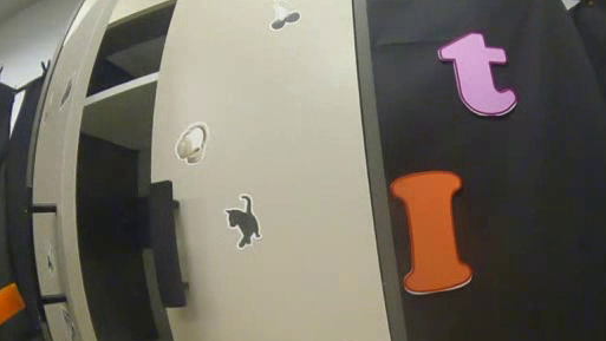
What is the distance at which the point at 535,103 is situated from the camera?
844mm

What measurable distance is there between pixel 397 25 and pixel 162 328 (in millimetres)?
1038

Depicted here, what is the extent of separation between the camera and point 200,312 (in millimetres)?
387

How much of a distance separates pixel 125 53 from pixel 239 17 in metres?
0.315

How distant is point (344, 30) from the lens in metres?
0.431

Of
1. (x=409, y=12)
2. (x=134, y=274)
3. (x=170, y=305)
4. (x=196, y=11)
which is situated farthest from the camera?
(x=409, y=12)

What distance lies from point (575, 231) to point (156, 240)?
91.2 cm

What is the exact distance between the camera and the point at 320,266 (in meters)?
0.376

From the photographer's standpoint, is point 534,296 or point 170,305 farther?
point 534,296

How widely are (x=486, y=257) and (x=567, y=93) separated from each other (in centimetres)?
57.0

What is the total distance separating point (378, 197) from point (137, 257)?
0.591 meters

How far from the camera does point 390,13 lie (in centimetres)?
98.6

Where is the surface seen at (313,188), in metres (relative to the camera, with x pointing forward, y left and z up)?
(0.393, -0.011, -0.021)

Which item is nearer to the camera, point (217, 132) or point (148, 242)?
point (217, 132)

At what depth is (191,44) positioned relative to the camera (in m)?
0.462

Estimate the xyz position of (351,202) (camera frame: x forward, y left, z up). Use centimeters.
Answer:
(38.4, -5.0, -3.7)

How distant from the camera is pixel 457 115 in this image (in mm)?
878

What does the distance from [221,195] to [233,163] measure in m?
0.040

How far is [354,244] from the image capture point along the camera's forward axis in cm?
37.5

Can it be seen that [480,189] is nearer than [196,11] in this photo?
No

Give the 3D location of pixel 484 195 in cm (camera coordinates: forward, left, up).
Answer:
(81.9, -42.9, -5.9)

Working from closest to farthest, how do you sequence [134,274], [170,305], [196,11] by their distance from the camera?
1. [170,305]
2. [196,11]
3. [134,274]

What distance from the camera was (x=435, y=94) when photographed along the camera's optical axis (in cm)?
90.0
